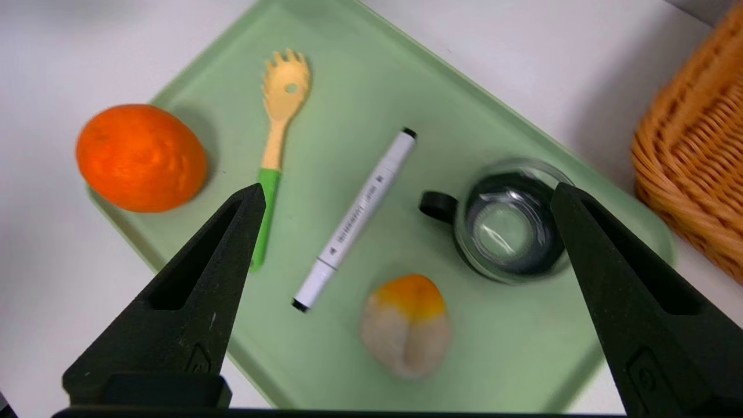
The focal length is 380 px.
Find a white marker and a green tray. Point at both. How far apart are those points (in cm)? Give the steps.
White marker: pixel (378, 183), depth ~ 27.1 cm
Green tray: pixel (522, 359), depth ~ 25.0 cm
Difference in the image plane ~ 15.3 cm
Depth difference = 27.1 - 25.0 = 2.1 cm
Straight-line distance = sqrt(difference in the image plane**2 + depth difference**2) = sqrt(15.3**2 + 2.1**2) = 15.4 cm
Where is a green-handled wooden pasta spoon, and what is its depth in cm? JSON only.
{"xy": [287, 74], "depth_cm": 31.0}
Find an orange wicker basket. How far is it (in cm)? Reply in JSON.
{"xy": [687, 144], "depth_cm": 26.5}
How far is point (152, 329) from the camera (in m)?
0.068
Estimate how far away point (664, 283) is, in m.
0.080
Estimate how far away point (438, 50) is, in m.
0.314
